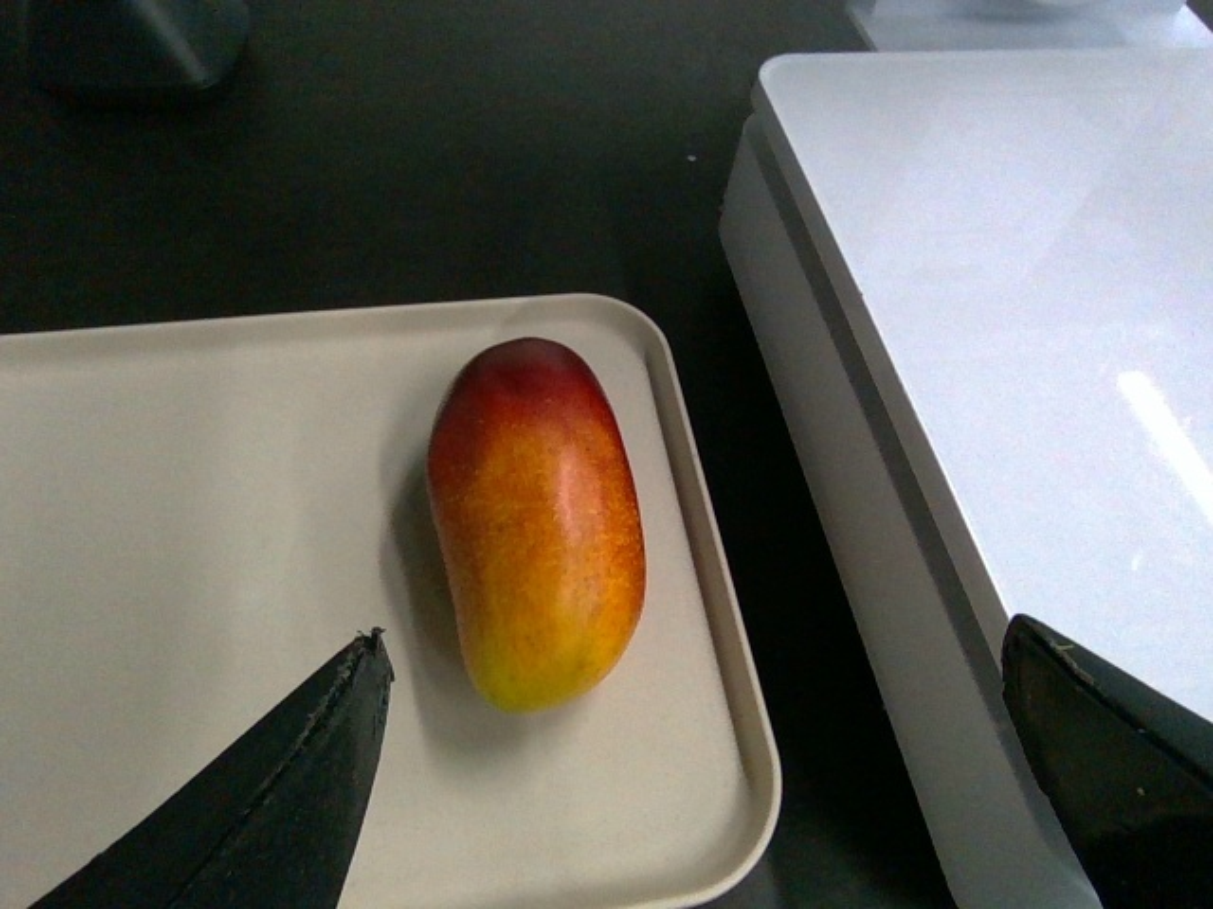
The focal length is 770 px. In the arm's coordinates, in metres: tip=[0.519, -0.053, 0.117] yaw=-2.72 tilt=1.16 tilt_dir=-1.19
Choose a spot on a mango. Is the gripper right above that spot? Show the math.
Mango: at (527, 472)
Going straight down, the gripper lands at: (624, 839)
Gap right in the image ≈ -0.030 m
Gap up in the image ≈ 0.082 m
Image right, in the arm's axes = (cos(yaw), sin(yaw)) = (cos(-2.72), sin(-2.72)) = (-0.912, -0.409)
Image up, in the arm's axes = (-sin(yaw), cos(yaw)) = (0.409, -0.912)
Move = gap right × image right + gap up × image up = -0.030 × (-0.912, -0.409) + 0.082 × (0.409, -0.912) = (0.061, -0.063) m
New position = tip + move = (0.519, -0.053) + (0.061, -0.063) = (0.580, -0.116) m
Length of the move = √(0.061² + (-0.063)²) = 0.088 m
Lined up (within 0.02 m)? 0.088 ≥ 0.02, so no
